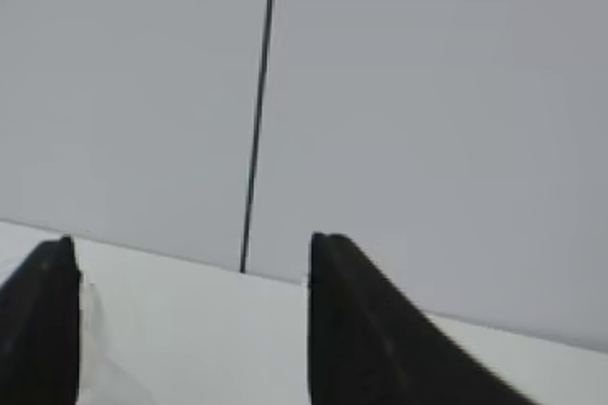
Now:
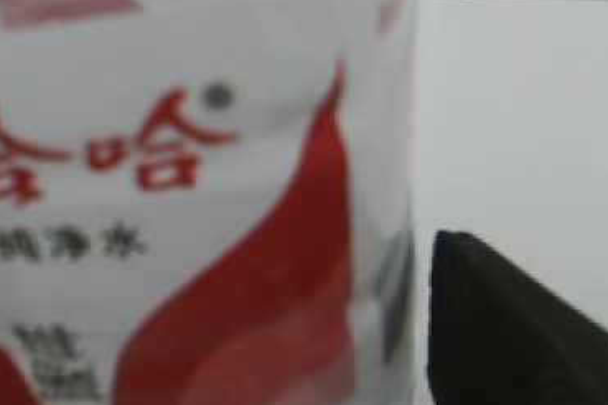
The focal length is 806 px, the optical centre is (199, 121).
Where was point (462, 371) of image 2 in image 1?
on the gripper
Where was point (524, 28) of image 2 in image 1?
[269, 312]
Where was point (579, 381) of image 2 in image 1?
on the gripper
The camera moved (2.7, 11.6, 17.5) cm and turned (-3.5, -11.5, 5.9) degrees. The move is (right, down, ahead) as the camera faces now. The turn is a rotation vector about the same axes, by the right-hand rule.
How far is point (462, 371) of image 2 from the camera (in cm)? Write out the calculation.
In image 1: it moves with the camera, so can't triangulate
Depth ≈ 10.8 cm
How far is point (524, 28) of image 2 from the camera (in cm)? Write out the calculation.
In image 1: (269, 312)
Lens distortion: small
With the camera's turn undone = (269, 312) rotated by (3.5, 11.5, -5.9) degrees = (453, 250)
Disparity in y = 250 - 28 = 222 px
Pixels from centre = 250 - 121 = 129 px
Depth = (focal length × move down - pixels from centre × move ahead) / disparity = (806 × 11.6 - 129 × 17.5) / 222 = (9349.6 - 2257.5) / 222 = 7092.1 / 222 = 31.9 cm
